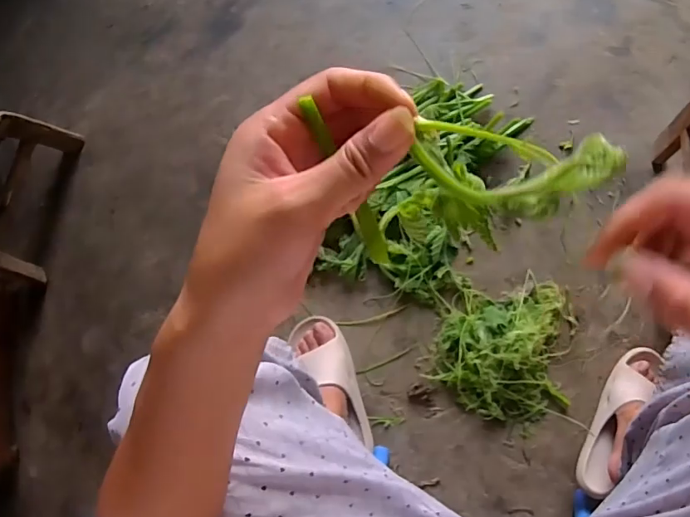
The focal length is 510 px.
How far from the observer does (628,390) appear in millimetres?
658

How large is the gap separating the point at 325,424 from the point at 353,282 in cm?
38.5

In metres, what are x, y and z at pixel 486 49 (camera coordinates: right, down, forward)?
(0.242, -0.381, 0.840)

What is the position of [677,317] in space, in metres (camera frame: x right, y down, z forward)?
(0.120, 0.019, 0.157)

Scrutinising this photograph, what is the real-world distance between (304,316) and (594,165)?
691 millimetres

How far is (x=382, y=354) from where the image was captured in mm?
815

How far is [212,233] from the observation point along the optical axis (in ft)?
0.662

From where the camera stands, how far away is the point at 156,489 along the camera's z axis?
0.256 metres

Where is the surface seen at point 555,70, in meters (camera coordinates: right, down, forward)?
(0.358, -0.341, 0.804)

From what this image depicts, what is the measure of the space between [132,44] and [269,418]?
3.170ft

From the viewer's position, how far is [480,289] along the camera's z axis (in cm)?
78.8

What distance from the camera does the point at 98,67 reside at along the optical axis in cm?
104.8

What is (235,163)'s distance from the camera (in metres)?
0.205

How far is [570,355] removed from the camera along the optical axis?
2.424 ft

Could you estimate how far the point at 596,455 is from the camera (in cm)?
65.8
